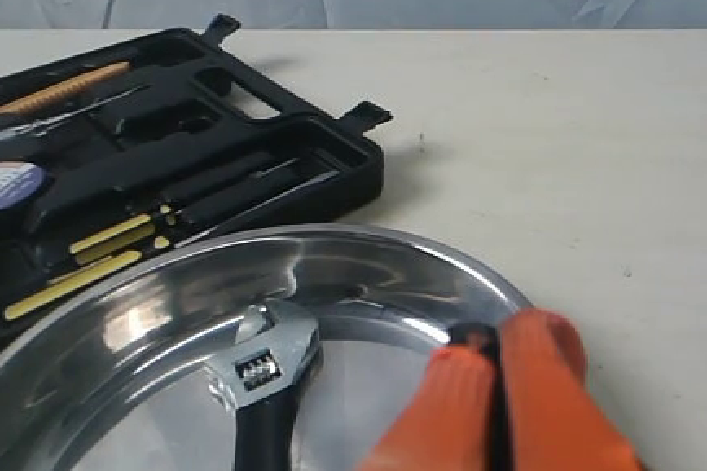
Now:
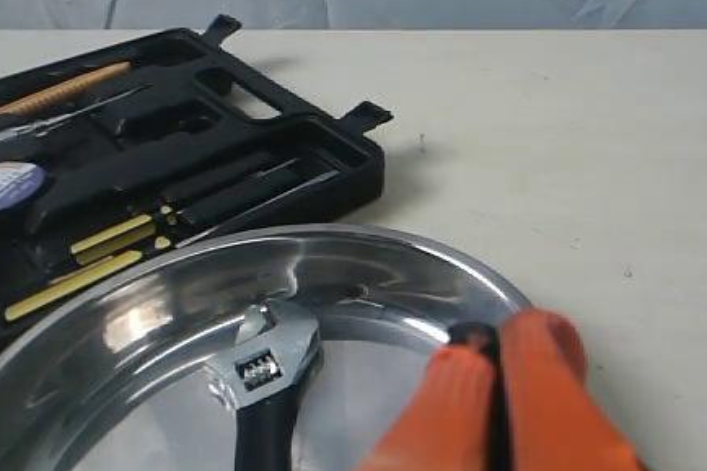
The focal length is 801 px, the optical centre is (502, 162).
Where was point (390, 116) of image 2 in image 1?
[389, 116]
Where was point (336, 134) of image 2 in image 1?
[335, 134]
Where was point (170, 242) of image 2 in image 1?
[169, 242]
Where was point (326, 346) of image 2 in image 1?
[325, 346]
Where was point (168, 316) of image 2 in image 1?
[167, 316]
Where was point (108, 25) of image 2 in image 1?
[105, 25]
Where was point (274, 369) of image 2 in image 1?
[273, 369]
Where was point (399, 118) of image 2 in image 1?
[399, 118]
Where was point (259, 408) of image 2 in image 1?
[259, 408]
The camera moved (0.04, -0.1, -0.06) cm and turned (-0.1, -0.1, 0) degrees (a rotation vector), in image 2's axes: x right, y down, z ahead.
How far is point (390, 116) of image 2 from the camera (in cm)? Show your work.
In image 1: (389, 116)
Lens distortion: small
With the camera's turn undone = (389, 116) rotated by (0.1, 0.1, 0) degrees = (390, 115)
Parallax in y = 115 − 116 = -1 px, too small to triangulate
Estimated depth ≈ 51.4 cm
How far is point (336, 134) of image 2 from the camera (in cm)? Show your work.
In image 1: (335, 134)
Lens distortion: small
With the camera's turn undone = (335, 134) rotated by (0.1, 0.1, 0) degrees = (336, 133)
Parallax in y = 133 − 134 = -1 px, too small to triangulate
Estimated depth ≈ 49.2 cm
